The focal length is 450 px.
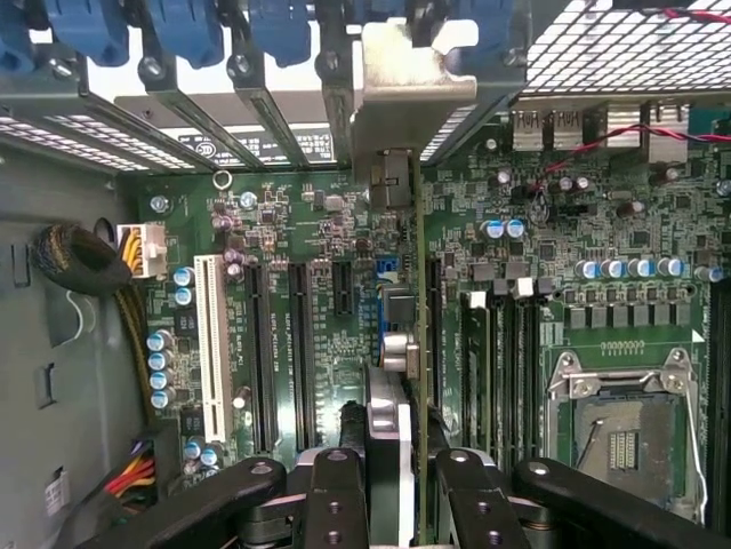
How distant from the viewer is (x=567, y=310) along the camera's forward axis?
217 mm

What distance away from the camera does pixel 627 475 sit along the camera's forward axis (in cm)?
22.2

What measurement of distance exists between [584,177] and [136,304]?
0.21 metres

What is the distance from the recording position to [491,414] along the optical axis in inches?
8.58

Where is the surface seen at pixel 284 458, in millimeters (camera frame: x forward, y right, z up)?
(218, -39, -87)

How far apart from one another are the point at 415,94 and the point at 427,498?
3.77 inches

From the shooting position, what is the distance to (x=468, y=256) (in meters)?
0.21

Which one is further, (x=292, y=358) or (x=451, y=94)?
(x=292, y=358)

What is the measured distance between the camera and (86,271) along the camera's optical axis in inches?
6.08

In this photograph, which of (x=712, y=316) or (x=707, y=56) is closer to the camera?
(x=707, y=56)

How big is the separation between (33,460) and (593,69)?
0.23 meters

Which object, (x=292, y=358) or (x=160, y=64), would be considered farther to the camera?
(x=292, y=358)

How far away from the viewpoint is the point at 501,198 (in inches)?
8.38

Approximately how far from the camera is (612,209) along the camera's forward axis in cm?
21.4

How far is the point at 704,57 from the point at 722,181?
9.9cm

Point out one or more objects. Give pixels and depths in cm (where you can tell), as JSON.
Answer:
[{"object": "gpu", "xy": [395, 342]}, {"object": "motherboard", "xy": [286, 230], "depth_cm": 21.2}]

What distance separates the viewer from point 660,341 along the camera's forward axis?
21.9cm

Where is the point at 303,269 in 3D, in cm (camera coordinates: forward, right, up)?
(20.7, -2.8, 0.5)
